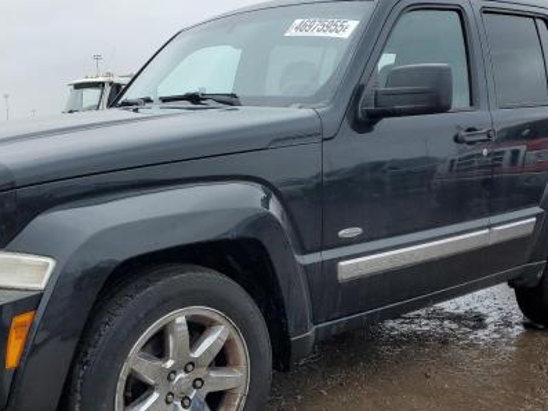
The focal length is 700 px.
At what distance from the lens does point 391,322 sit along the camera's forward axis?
462 cm

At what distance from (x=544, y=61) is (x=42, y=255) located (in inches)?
127

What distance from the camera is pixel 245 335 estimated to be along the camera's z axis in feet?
8.49

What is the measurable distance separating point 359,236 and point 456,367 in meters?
1.25

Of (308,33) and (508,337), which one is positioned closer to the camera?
(308,33)

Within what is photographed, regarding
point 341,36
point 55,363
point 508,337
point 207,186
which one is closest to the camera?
point 55,363

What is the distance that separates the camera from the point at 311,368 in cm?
375

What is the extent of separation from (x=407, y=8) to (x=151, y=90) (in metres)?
1.39

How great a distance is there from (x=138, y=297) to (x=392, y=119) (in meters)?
1.45

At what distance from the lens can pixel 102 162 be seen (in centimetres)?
229

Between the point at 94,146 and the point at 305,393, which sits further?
the point at 305,393

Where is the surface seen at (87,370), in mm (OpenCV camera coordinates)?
(-602, 533, 2195)

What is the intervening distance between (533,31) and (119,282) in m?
2.98

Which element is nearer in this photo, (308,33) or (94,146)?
(94,146)

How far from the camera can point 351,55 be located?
311 centimetres

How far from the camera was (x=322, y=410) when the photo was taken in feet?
10.6

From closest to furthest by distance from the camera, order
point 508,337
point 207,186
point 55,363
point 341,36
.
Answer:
point 55,363, point 207,186, point 341,36, point 508,337

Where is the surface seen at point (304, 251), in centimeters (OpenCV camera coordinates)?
(12, 19, 282)

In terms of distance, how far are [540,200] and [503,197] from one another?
398 mm

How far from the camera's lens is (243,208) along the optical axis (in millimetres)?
2540

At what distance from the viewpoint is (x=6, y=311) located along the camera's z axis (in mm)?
2017

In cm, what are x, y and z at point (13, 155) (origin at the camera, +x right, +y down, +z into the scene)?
(-85, -16, 223)

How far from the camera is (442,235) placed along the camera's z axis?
11.1 feet
